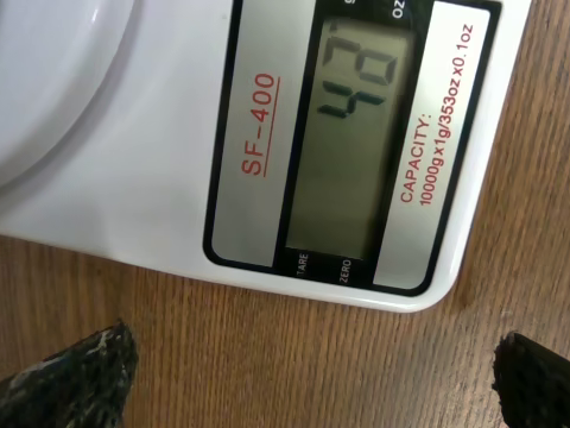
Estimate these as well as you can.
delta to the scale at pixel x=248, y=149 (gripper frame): 1.6cm to the left; 4.7cm up; 1.4cm forward
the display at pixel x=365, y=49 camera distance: 8.3cm
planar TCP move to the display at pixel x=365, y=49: 1.0cm to the right; 6.8cm up
